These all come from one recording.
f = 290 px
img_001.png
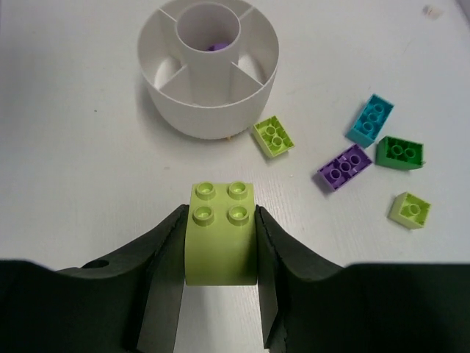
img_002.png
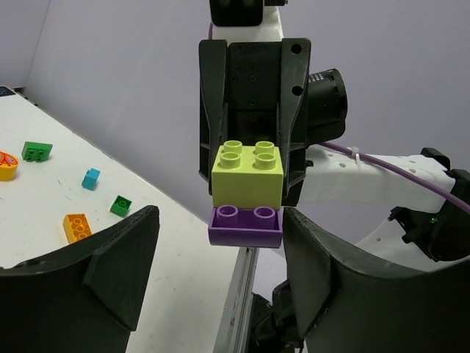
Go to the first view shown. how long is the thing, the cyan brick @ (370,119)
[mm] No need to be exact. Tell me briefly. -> Roughly 70 mm at its longest.
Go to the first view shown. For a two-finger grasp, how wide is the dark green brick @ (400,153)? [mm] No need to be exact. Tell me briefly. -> Close to 38 mm.
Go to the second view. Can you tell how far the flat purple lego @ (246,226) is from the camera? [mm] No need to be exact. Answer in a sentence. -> That's 128 mm.
